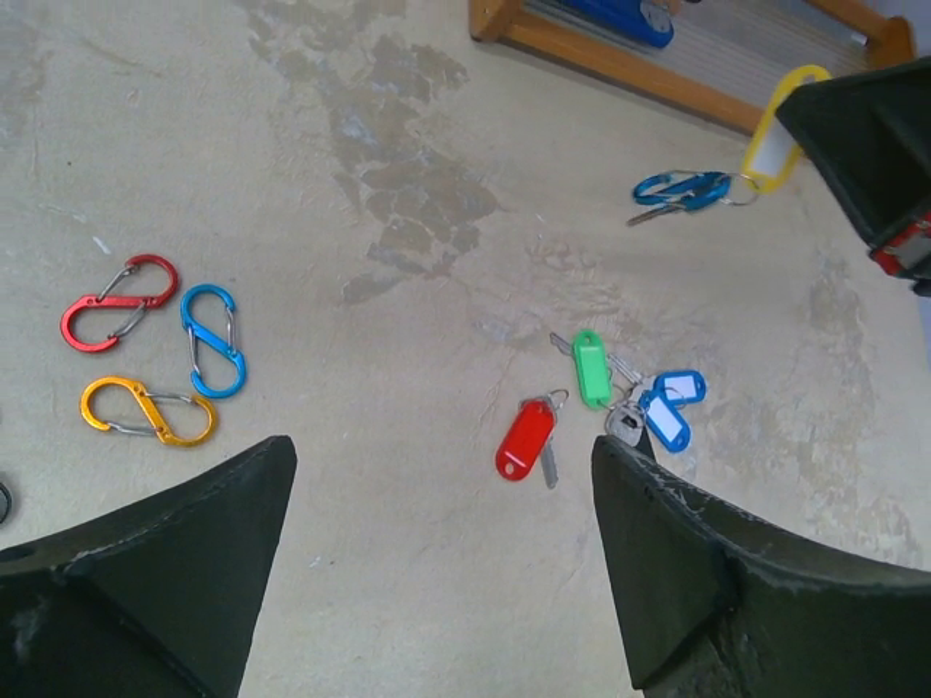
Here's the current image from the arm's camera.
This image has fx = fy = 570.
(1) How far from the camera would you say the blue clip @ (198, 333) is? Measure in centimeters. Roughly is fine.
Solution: about 25 cm
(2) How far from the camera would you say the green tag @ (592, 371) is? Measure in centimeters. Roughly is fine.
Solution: about 35 cm
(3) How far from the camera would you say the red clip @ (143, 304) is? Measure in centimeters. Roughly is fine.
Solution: about 24 cm
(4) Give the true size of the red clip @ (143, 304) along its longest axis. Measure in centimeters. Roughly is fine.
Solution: about 5 cm
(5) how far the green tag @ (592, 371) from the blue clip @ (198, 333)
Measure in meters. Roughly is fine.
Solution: about 0.22 m
